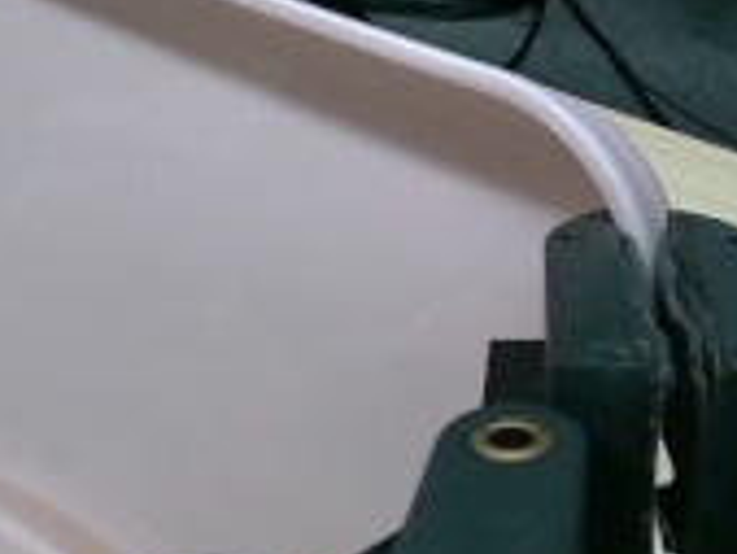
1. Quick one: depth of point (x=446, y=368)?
about 16.6cm
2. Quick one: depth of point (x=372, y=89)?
about 16.3cm
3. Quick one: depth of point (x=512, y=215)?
about 14.8cm
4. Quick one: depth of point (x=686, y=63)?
about 158.7cm
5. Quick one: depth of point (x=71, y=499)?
about 22.7cm
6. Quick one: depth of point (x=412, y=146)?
about 16.1cm
